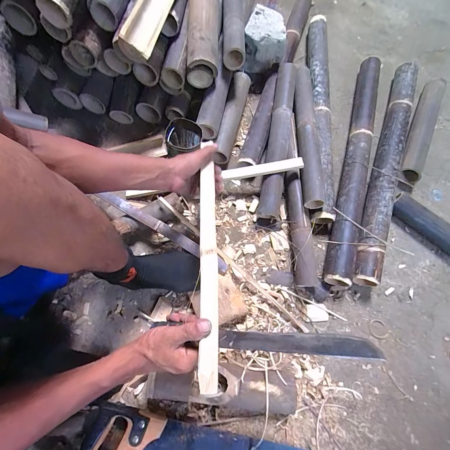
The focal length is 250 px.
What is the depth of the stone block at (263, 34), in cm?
80.6
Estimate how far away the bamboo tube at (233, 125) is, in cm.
76.8
